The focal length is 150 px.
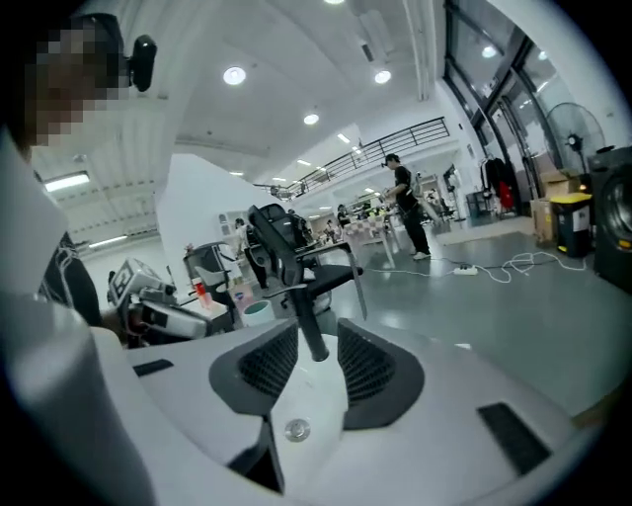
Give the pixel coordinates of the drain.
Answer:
(295,428)

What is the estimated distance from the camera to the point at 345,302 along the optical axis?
5.018 ft

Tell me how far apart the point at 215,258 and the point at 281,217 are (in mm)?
1487

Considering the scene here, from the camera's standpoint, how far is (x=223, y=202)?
3478 millimetres

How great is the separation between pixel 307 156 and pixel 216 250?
7356 millimetres

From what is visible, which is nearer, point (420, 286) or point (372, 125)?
point (420, 286)

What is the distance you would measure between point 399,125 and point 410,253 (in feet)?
18.827

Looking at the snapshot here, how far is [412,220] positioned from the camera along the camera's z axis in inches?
78.06

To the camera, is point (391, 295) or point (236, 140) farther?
point (236, 140)

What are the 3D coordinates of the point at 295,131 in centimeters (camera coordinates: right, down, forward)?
(-102.0, -532.9, 564.5)

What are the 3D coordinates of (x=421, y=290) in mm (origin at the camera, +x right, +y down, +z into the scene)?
(1004, 387, 1271)

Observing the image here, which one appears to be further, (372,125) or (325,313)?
(372,125)

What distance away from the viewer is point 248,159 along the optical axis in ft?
21.522

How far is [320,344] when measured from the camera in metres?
0.305

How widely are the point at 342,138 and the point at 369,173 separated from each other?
92.46 inches

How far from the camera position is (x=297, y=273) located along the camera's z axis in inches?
33.22

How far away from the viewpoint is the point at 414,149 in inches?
175.62

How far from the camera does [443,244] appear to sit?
224.3 cm
